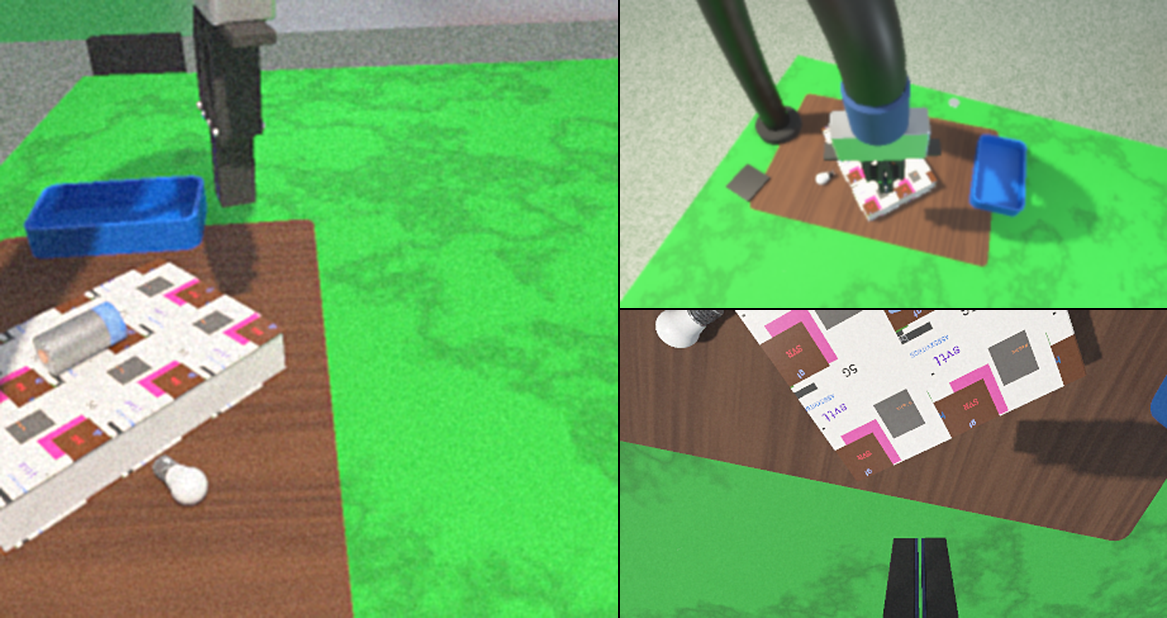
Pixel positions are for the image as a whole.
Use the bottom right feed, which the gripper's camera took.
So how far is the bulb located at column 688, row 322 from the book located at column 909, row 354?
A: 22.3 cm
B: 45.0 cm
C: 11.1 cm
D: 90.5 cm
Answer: C: 11.1 cm
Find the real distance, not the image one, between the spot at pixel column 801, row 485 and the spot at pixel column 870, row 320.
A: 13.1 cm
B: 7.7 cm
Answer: A: 13.1 cm
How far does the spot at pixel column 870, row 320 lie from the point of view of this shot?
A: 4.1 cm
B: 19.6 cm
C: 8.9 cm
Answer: B: 19.6 cm
